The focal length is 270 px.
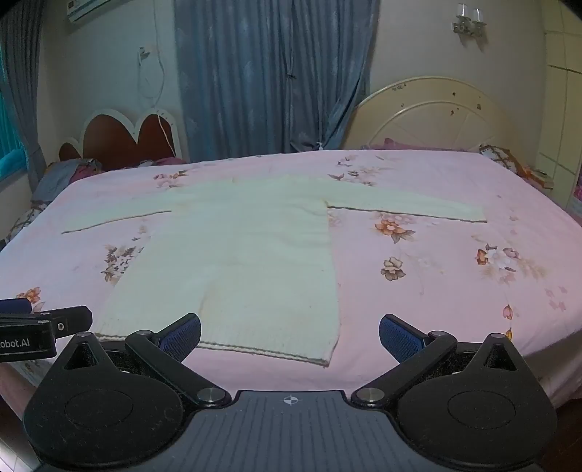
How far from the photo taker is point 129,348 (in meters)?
0.075

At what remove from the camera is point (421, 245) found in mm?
430

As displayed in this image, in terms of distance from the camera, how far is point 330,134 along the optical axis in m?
1.832

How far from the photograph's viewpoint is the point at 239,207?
603 millimetres

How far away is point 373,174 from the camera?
0.738 meters

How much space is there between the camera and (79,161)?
5.527 ft

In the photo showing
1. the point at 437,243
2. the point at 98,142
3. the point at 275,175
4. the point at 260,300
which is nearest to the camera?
the point at 260,300

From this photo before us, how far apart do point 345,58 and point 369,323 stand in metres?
1.890

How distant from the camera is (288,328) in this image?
0.317 meters

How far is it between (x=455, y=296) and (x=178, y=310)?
0.391 meters

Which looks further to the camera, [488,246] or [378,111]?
[378,111]

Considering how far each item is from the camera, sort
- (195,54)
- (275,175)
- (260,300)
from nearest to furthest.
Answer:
(260,300) → (275,175) → (195,54)

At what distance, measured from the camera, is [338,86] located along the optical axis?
165.0 centimetres

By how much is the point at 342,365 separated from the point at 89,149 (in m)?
2.663

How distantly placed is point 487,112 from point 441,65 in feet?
1.884

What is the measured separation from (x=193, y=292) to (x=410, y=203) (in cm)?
48.4

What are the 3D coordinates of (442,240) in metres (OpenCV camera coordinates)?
(0.270, -0.019, 0.438)

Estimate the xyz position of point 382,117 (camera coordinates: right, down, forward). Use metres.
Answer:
(0.667, -0.993, 1.760)

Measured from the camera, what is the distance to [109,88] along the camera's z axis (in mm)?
1584

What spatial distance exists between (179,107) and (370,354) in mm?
2152

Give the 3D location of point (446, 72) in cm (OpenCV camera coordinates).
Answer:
(118.1, -137.8, 148.5)

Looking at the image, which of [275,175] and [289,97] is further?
[289,97]
